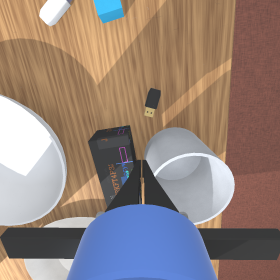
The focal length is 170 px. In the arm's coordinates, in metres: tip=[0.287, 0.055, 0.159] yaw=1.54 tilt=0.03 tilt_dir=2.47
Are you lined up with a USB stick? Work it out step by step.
USB stick: at (152, 102)
Where the gripper would land: (140, 132)
Gap right in the picture ≈ 0.016 m
Gap up in the picture ≈ 0.045 m
Picture right, in the arm's axes = (cos(yaw), sin(yaw)) = (cos(1.54), sin(1.54)) = (0.031, 1.000)
Picture up, in the arm's axes = (-sin(yaw), cos(yaw)) = (-1.000, 0.031)
Move = gap right × picture right + gap up × picture up = 0.016 × (0.031, 1.000) + 0.045 × (-1.000, 0.031) = (-0.045, 0.017) m
Target = tip + move = (0.287, 0.055) + (-0.045, 0.017) = (0.242, 0.072) m
Length of the move = √((-0.045)² + 0.017²) = 0.048 m
Lined up (within 0.02 m)? 0.048 ≥ 0.02, so no
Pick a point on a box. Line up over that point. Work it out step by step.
Box: at (113, 159)
Where the gripper would land: (140, 132)
Gap right in the picture ≈ -0.032 m
Gap up in the picture ≈ -0.019 m
Picture right, in the arm's axes = (cos(yaw), sin(yaw)) = (cos(1.54), sin(1.54)) = (0.031, 1.000)
Picture up, in the arm's axes = (-sin(yaw), cos(yaw)) = (-1.000, 0.031)
Move = gap right × picture right + gap up × picture up = -0.032 × (0.031, 1.000) + (-0.019) × (-1.000, 0.031) = (0.018, -0.033) m
Target = tip + move = (0.287, 0.055) + (0.018, -0.033) = (0.305, 0.022) m
Length of the move = √(0.018² + (-0.033)²) = 0.038 m
Already lined up (within 0.02 m)? 0.038 ≥ 0.02, so no
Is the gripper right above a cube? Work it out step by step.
Cube: at (109, 10)
Where the gripper would land: (140, 132)
Gap right in the picture ≈ -0.030 m
Gap up in the picture ≈ 0.138 m
Picture right, in the arm's axes = (cos(yaw), sin(yaw)) = (cos(1.54), sin(1.54)) = (0.031, 1.000)
Picture up, in the arm's axes = (-sin(yaw), cos(yaw)) = (-1.000, 0.031)
Move = gap right × picture right + gap up × picture up = -0.030 × (0.031, 1.000) + 0.138 × (-1.000, 0.031) = (-0.139, -0.026) m
Target = tip + move = (0.287, 0.055) + (-0.139, -0.026) = (0.148, 0.029) m
Length of the move = √((-0.139)² + (-0.026)²) = 0.141 m
Lined up (within 0.02 m)? 0.141 ≥ 0.02, so no
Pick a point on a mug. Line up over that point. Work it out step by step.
Mug: at (190, 175)
Where the gripper would land: (140, 132)
Gap right in the picture ≈ 0.077 m
Gap up in the picture ≈ -0.068 m
Picture right, in the arm's axes = (cos(yaw), sin(yaw)) = (cos(1.54), sin(1.54)) = (0.031, 1.000)
Picture up, in the arm's axes = (-sin(yaw), cos(yaw)) = (-1.000, 0.031)
Move = gap right × picture right + gap up × picture up = 0.077 × (0.031, 1.000) + (-0.068) × (-1.000, 0.031) = (0.070, 0.075) m
Target = tip + move = (0.287, 0.055) + (0.070, 0.075) = (0.357, 0.130) m
Length of the move = √(0.070² + 0.075²) = 0.103 m
Already lined up (within 0.02 m)? 0.103 ≥ 0.02, so no
